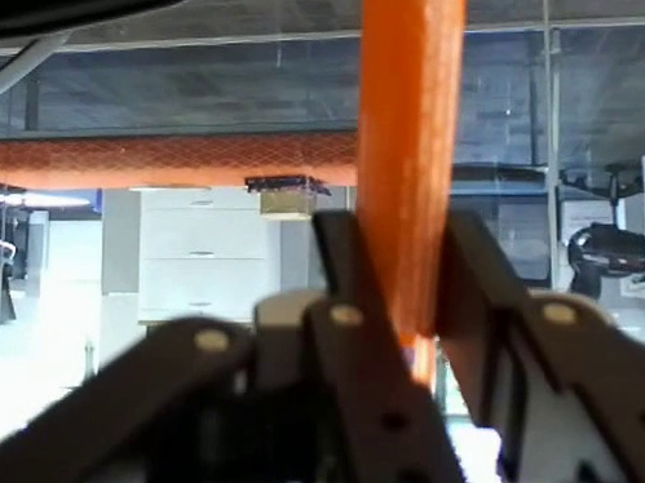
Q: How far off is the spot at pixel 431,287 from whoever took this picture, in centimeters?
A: Estimated at 16 centimeters.
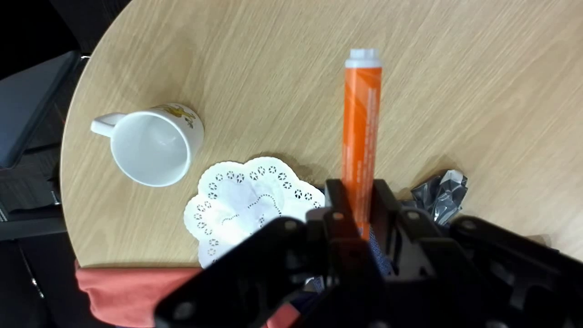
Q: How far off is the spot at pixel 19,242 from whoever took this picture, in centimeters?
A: Estimated at 95 centimeters.
